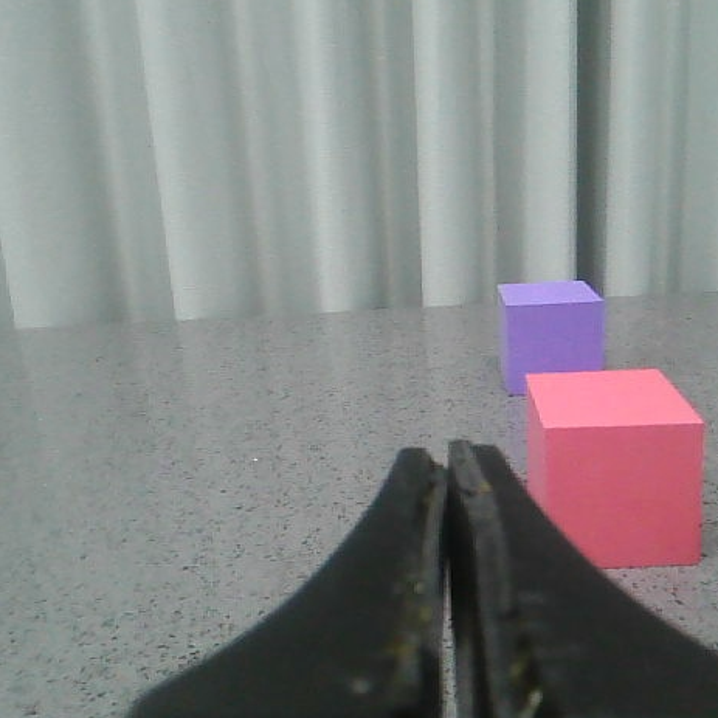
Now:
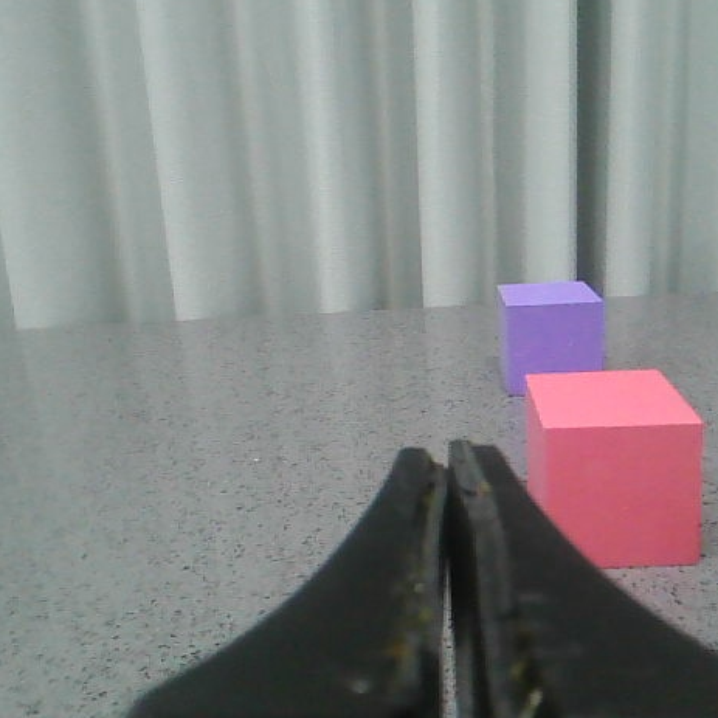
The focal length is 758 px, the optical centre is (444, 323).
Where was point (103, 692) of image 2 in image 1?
[102, 693]
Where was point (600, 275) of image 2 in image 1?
[600, 274]
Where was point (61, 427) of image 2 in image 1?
[60, 426]
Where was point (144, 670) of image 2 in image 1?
[143, 671]
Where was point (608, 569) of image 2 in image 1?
[608, 569]
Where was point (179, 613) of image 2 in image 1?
[178, 613]
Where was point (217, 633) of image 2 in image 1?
[217, 633]
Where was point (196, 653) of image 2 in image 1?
[195, 654]
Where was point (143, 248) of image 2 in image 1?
[142, 248]
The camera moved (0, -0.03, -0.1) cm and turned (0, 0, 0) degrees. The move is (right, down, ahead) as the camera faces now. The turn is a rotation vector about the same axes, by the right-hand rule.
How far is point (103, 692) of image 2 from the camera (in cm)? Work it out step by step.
In image 1: (102, 693)
Lens distortion: small
Corrected for the turn = (102, 693) rotated by (0, 0, 0) degrees = (102, 693)
Shift in x = 102 - 103 = -1 px, too small to triangulate
Depth ≈ 24.9 cm
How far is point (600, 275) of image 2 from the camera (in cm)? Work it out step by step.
In image 1: (600, 274)
Lens distortion: small
Corrected for the turn = (600, 274) rotated by (0, 0, 0) degrees = (600, 274)
Shift in y = 274 - 275 = -1 px, too small to triangulate
Depth ≈ 74.5 cm
